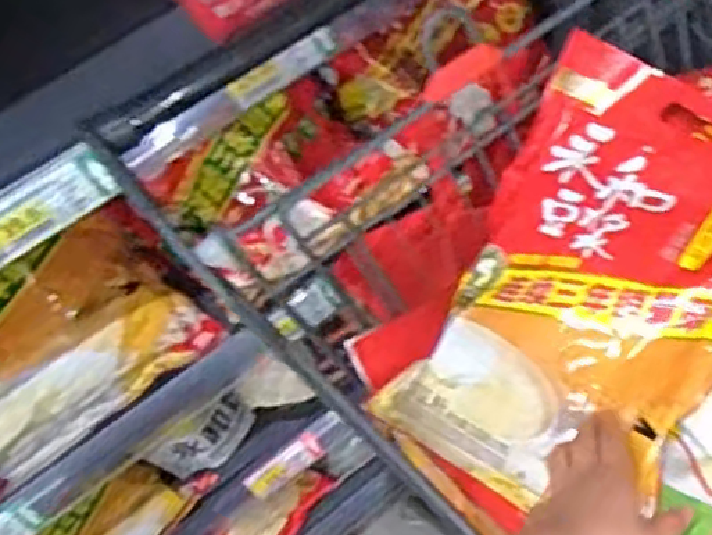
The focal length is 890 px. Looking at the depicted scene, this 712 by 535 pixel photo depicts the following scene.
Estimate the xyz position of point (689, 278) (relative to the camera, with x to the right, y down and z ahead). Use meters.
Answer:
(0.249, 0.008, 0.631)

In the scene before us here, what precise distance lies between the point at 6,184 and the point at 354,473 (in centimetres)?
80.9

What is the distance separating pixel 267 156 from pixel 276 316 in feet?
0.540

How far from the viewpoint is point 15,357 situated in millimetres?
936

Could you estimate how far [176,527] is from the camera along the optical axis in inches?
46.64

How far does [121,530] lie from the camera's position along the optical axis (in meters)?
1.156

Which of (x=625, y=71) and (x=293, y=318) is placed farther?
(x=293, y=318)

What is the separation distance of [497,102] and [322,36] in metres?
0.146

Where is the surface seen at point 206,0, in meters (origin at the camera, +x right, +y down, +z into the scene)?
(-0.100, -0.199, 0.734)

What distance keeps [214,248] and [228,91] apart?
12.8 cm

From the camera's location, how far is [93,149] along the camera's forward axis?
75.4cm

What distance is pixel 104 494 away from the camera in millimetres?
1128

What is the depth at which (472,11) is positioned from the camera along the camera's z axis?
955 mm

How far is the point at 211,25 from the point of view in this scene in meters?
0.748

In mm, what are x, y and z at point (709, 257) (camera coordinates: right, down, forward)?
(264, -8, 626)

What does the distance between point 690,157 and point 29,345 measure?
2.052ft

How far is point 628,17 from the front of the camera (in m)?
0.713

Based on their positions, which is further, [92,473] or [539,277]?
[92,473]

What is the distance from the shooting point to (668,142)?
2.287ft

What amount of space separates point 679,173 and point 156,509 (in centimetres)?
76.9

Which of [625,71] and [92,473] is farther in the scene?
[92,473]
